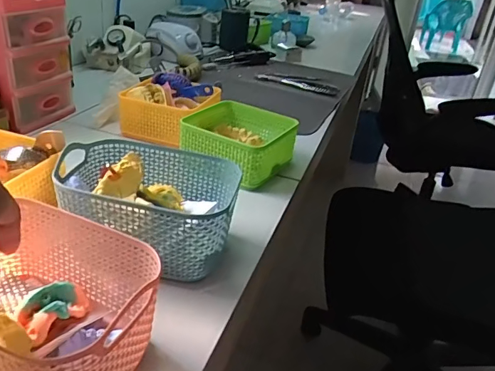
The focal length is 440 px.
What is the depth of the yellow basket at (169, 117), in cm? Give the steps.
Edge pixels: (120, 91), (218, 102)
Real span ≈ 15.5 cm
Apparent span = √((218 - 120)² + (102 - 91)²) = 99 px
Depth = focal length × real span / apparent span = 440 × 15.5 / 99 = 68.9 cm
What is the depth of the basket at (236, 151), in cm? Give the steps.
Edge pixels: (180, 124), (292, 157)
Real span ≈ 16.5 cm
Apparent span = √((292 - 180)² + (157 - 124)²) = 117 px
Depth = focal length × real span / apparent span = 440 × 16.5 / 117 = 62.1 cm
